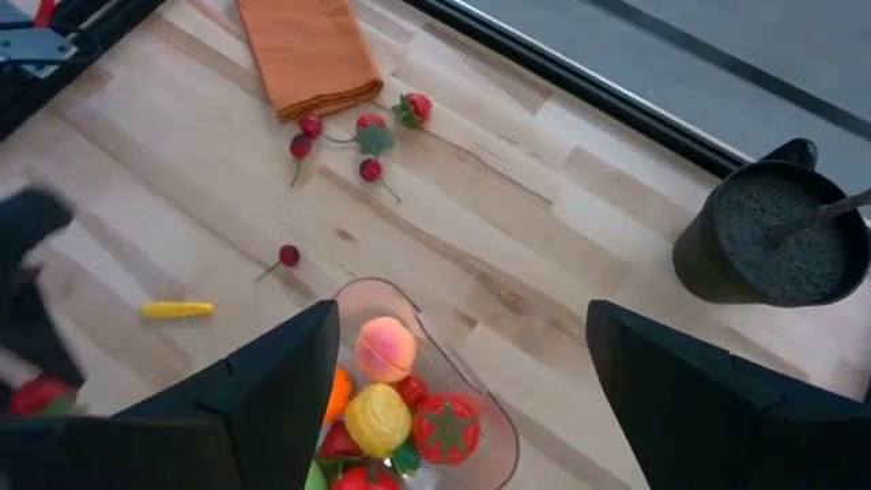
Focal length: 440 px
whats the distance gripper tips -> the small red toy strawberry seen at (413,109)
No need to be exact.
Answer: Roughly 0.38 metres.
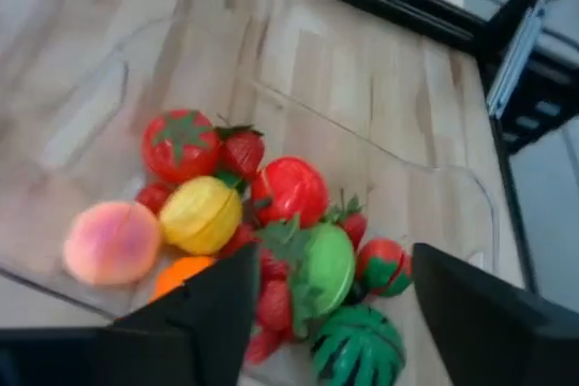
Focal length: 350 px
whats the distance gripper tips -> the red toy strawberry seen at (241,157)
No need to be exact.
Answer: Roughly 0.17 metres.
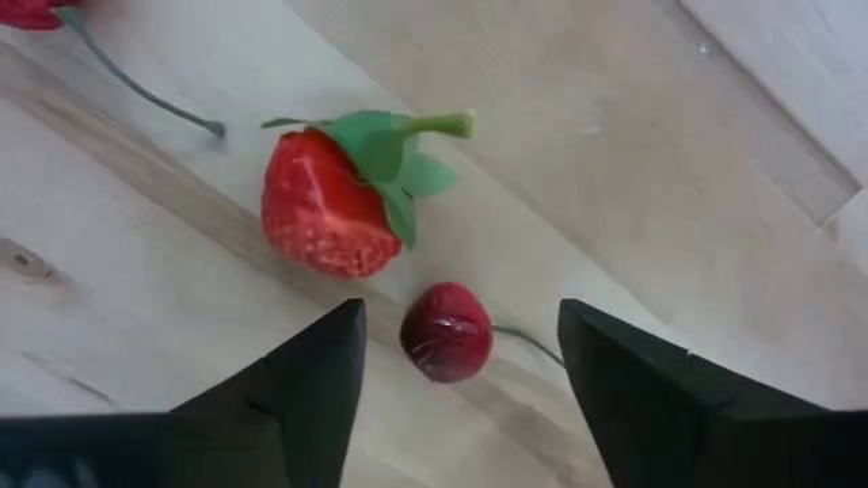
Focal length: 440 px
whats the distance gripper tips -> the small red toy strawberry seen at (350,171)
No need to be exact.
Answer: Roughly 0.05 metres.
